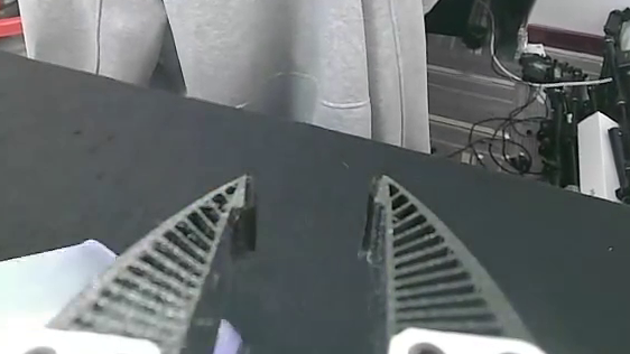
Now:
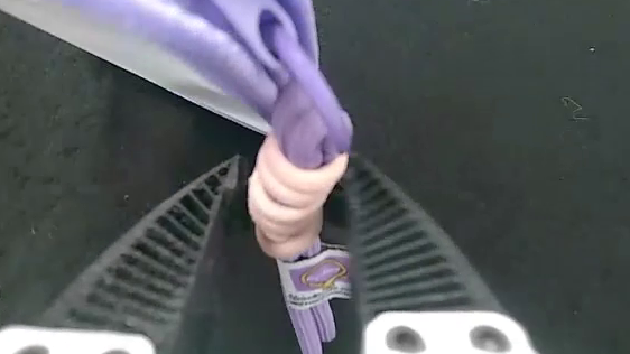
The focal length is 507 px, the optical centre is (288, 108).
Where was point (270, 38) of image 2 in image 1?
out of view
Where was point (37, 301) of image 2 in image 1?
out of view
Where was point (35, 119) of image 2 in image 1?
out of view
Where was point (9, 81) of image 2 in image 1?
hidden
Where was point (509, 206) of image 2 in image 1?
out of view
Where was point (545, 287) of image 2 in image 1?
out of view
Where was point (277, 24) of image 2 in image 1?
out of view
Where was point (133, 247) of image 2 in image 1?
on the gripper
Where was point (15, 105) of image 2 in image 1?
out of view
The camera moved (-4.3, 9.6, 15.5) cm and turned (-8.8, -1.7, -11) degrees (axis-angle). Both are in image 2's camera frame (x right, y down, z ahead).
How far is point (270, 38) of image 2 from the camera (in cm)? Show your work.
Same point in image 1: out of view, so can't triangulate
Estimated depth ≈ 8.9 cm
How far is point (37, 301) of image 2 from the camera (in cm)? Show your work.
Same point in image 1: out of view, so can't triangulate
Estimated depth ≈ 20.6 cm
